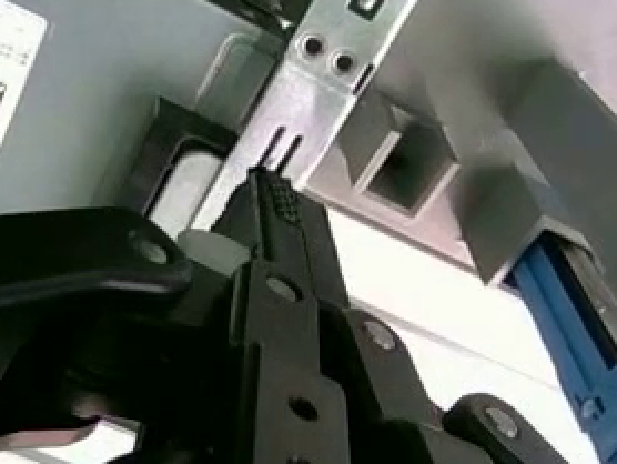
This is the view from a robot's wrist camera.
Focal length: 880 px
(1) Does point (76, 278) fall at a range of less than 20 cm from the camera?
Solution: yes
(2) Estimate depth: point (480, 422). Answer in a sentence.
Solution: The camera sees point (480, 422) at a depth of 11.6 cm.
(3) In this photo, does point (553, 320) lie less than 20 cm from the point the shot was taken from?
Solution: no
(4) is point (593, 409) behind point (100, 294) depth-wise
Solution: yes
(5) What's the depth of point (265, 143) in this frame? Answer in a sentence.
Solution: Point (265, 143) has a depth from the camera of 18.3 cm.
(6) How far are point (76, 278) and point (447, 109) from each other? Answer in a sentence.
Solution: Measured in 3D, the distance from point (76, 278) to point (447, 109) is 27.9 cm.
